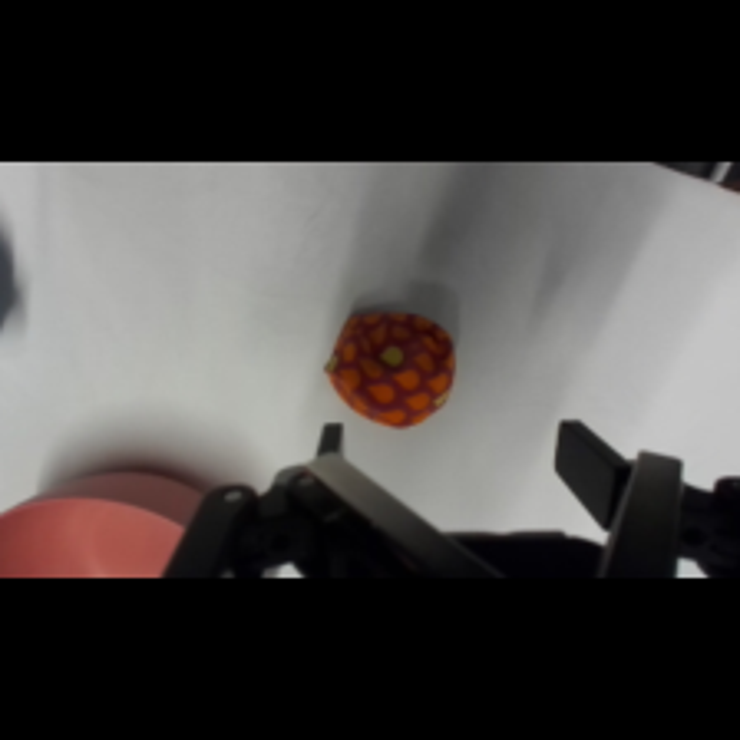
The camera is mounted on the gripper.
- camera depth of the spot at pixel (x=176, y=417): 25.5 cm
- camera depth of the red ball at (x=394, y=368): 19.3 cm
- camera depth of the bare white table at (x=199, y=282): 23.1 cm
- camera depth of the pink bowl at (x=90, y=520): 26.7 cm
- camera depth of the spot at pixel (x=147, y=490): 22.9 cm
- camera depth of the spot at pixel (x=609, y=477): 11.4 cm
